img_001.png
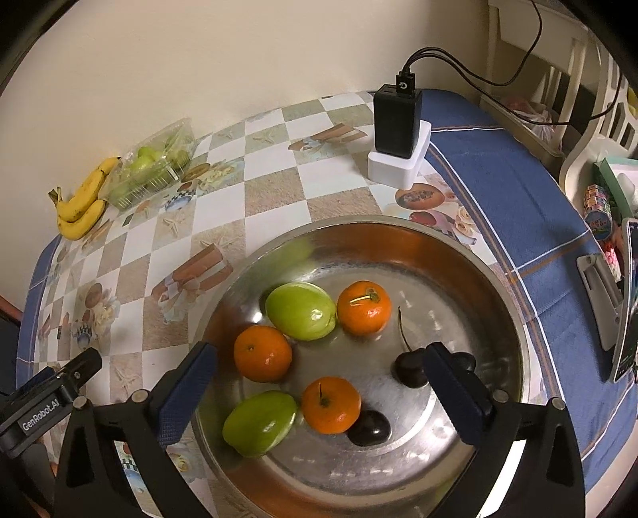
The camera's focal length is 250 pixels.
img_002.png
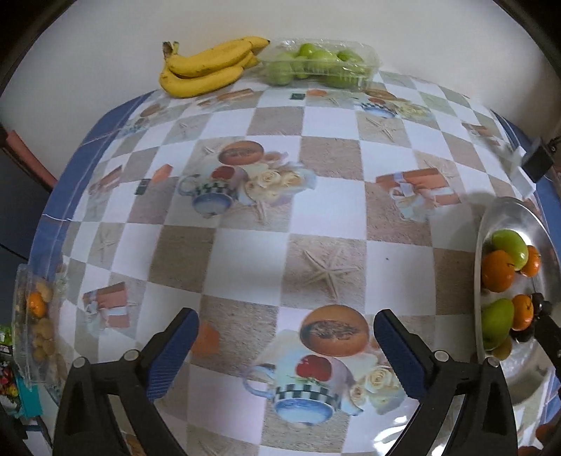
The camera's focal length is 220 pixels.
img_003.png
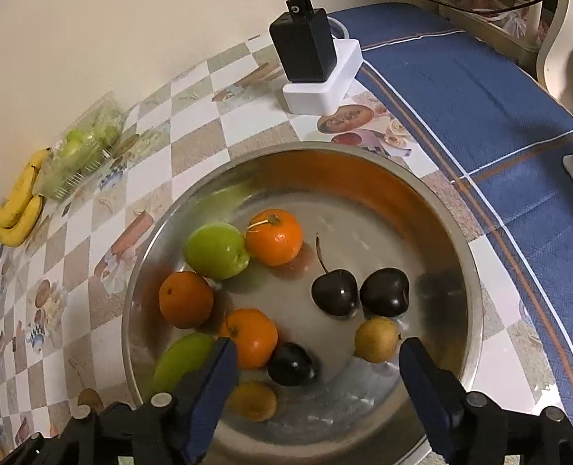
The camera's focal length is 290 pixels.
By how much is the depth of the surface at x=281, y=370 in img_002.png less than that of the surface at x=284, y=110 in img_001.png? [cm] 20.3
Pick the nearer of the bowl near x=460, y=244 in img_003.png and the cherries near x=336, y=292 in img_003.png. bowl
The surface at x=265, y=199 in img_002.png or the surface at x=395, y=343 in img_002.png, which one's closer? surface at x=395, y=343 in img_002.png
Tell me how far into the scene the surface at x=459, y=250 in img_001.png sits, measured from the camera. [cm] 15.5
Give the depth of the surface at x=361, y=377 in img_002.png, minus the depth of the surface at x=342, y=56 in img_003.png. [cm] -12.1
